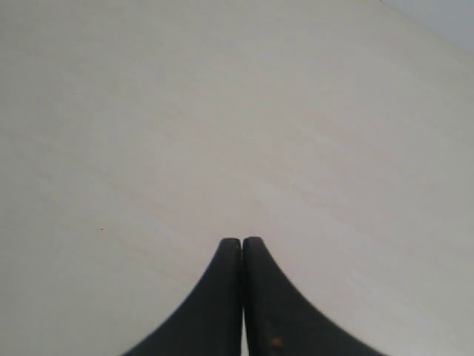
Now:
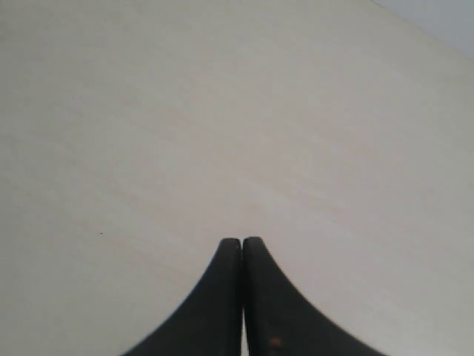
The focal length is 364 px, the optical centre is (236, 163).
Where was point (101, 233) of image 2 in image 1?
[102, 229]
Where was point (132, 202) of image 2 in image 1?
[132, 197]
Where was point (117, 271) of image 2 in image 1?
[117, 266]
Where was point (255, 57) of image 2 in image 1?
[256, 53]
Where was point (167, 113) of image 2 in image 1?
[168, 108]
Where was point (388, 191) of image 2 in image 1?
[389, 188]
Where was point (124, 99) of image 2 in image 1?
[124, 95]
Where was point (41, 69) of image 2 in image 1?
[42, 64]
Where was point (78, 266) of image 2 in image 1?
[79, 262]
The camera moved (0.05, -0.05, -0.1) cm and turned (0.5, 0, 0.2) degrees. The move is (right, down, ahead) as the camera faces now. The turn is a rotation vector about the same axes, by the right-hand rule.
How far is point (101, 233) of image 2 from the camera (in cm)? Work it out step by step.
Same point in image 1: (102, 229)
Lens distortion: small
With the camera's turn undone = (102, 229) rotated by (-0.5, 0, -0.2) degrees = (102, 233)
Shift in x = 102 − 101 = 1 px, too small to triangulate
Estimated depth ≈ 22.5 cm
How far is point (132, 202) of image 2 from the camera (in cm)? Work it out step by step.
Same point in image 1: (132, 197)
Lens distortion: small
With the camera's turn undone = (132, 197) rotated by (-0.5, 0, -0.2) degrees = (132, 201)
Shift in y = 201 − 202 = -1 px, too small to triangulate
Estimated depth ≈ 24.3 cm
